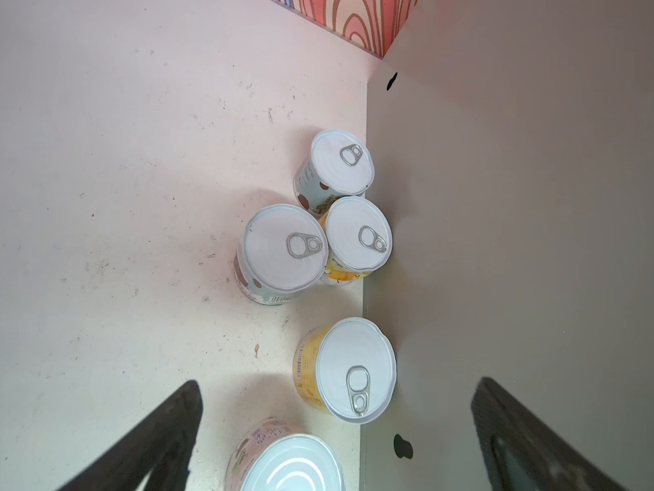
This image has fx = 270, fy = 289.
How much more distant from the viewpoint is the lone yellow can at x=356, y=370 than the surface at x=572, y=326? 0.10 meters.
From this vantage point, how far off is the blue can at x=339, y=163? 0.29 meters.
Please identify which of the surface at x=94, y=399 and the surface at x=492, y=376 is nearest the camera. The surface at x=492, y=376.
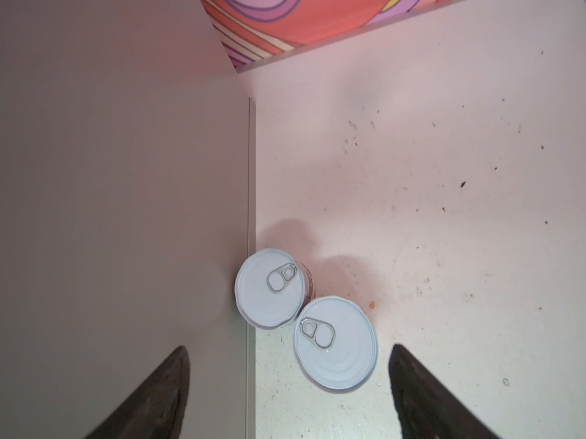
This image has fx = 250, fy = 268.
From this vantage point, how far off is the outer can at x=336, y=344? 0.22 meters.
